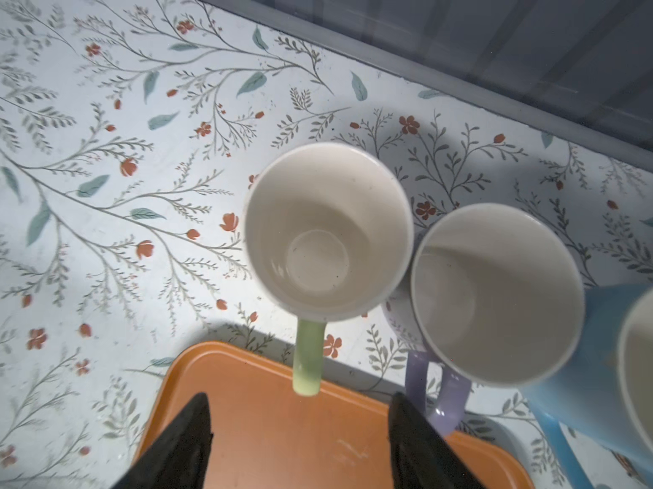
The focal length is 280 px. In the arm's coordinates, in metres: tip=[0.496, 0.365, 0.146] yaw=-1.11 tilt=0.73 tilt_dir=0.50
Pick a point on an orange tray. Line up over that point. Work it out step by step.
Orange tray: at (296, 450)
Spot straight below the gripper: (300, 384)
Error right in the image ~ -0.005 m
Error up in the image ~ -0.057 m
Image right, in the arm's axes = (cos(yaw), sin(yaw)) = (cos(-1.11), sin(-1.11)) = (0.445, -0.896)
Image up, in the arm's axes = (-sin(yaw), cos(yaw)) = (0.896, 0.445)
Move = error right * image right + error up * image up = -0.005 * (0.445, -0.896) + (-0.057) * (0.896, 0.445) = (-0.053, -0.021) m
Target = tip + move = (0.496, 0.365) + (-0.053, -0.021) = (0.443, 0.344) m
Distance to move = sqrt((-0.053)**2 + (-0.021)**2) = 0.057 m
Lined up already (within 0.02 m)? 0.057 >= 0.02, so no
